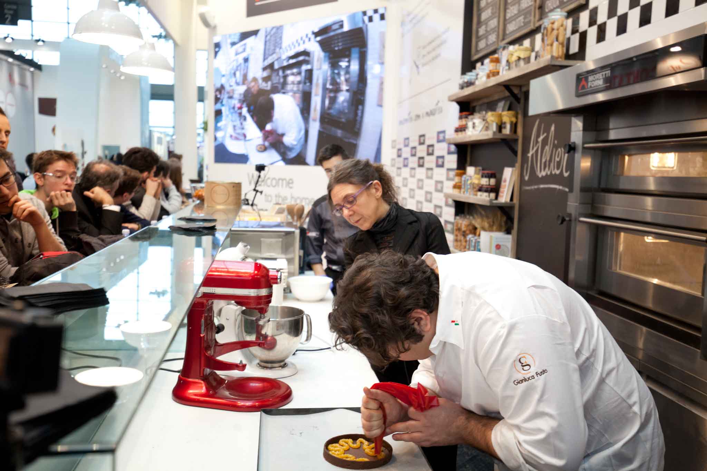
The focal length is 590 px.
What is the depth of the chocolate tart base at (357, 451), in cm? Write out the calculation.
Edge pixels: (322, 452), (392, 452)
True span ≈ 17.5 cm
Span in the image = 392 − 322 = 70 px
Distance from the camera = focal length × true span ÷ span in the image = 590 × 17.5 ÷ 70 = 147.5 cm
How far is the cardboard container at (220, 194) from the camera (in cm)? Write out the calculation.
Edge pixels: (204, 194), (241, 194)
True span ≈ 27.7 cm
Span in the image = 241 − 204 = 37 px
Distance from the camera = focal length × true span ÷ span in the image = 590 × 27.7 ÷ 37 = 441.7 cm
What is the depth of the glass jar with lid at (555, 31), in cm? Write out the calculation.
Edge pixels: (556, 9), (554, 58)
True span ≈ 28.5 cm
Span in the image = √((556 − 554)² + (58 − 9)²) = 49 px
Distance from the camera = focal length × true span ÷ span in the image = 590 × 28.5 ÷ 49 = 343.2 cm
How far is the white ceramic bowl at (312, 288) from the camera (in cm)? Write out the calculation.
Edge pixels: (288, 282), (331, 284)
True span ≈ 23.5 cm
Span in the image = √((331 − 288)² + (284 − 282)²) = 43 px
Distance from the camera = focal length × true span ÷ span in the image = 590 × 23.5 ÷ 43 = 322.4 cm
